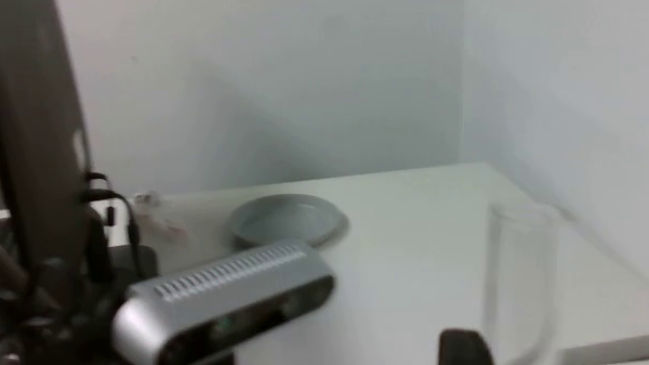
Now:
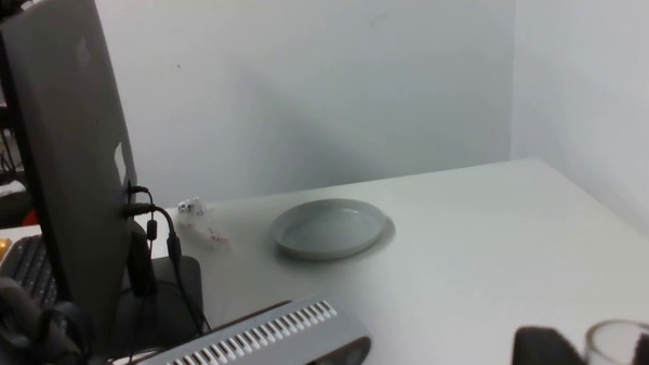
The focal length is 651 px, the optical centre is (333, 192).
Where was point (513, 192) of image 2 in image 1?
[462, 193]
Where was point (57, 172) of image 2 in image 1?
[24, 153]
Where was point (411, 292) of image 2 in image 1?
[364, 284]
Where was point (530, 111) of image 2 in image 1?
[481, 117]
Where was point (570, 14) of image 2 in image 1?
[521, 26]
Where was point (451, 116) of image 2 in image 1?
[406, 119]
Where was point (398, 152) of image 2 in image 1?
[354, 151]
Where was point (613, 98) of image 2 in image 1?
[558, 106]
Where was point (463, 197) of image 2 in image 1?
[415, 196]
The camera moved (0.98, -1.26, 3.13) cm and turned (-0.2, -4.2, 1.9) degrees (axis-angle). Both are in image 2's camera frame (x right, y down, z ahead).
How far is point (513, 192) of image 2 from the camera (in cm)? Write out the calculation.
Same point in image 1: (462, 193)
Lens distortion: small
Without the rotation = (462, 193) rotated by (0.2, 4.2, -1.9) degrees = (512, 186)
Disparity in y = 186 − 192 = -6 px, too small to triangulate
Depth by eye ≈ 112.2 cm
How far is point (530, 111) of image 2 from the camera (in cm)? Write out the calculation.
Same point in image 1: (481, 117)
Lens distortion: small
Without the rotation = (481, 117) rotated by (0.2, 4.2, -1.9) degrees = (530, 107)
Disparity in y = 107 − 111 = -4 px, too small to triangulate
Depth by eye ≈ 126.9 cm
